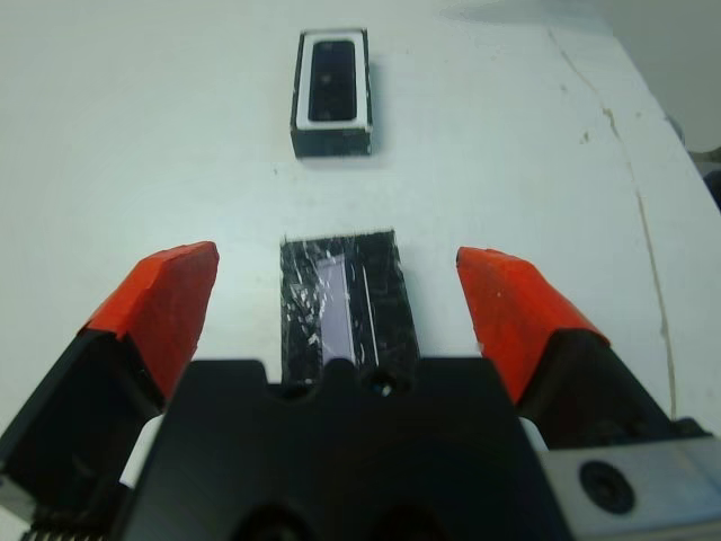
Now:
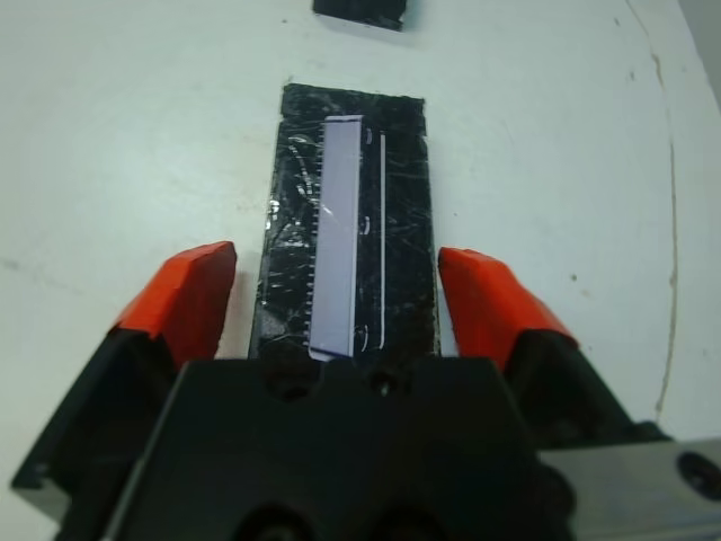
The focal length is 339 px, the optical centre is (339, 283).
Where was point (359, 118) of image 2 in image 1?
[343, 256]
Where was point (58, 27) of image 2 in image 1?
[101, 216]
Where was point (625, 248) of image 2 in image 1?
[606, 309]
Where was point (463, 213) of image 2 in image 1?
[448, 307]
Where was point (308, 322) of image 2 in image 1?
hidden
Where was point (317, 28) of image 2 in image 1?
[301, 171]
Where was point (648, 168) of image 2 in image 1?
[615, 225]
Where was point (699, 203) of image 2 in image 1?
[674, 246]
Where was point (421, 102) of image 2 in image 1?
[392, 233]
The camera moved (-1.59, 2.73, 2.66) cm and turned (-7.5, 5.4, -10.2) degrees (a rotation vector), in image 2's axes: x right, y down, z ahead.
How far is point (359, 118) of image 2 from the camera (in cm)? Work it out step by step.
Same point in image 1: (343, 256)
Lens distortion: small
Corrected for the turn = (343, 256) rotated by (7.5, -5.4, 10.2) degrees = (320, 209)
Parallax in y = 209 - 118 = 91 px
Pixels from centre = 209 - 283 = -74 px
Depth = (focal length · move down - pixels from centre · move ahead) / parallax = (339 · 2.73 - (-74) · 2.66) / 91 = (925.47 - (-196.84)) / 91 = 1122.31 / 91 = 12.3 cm
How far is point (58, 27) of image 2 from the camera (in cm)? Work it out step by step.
Same point in image 1: (101, 216)
Lens distortion: too large to triangulate
Depth ≈ 14.7 cm
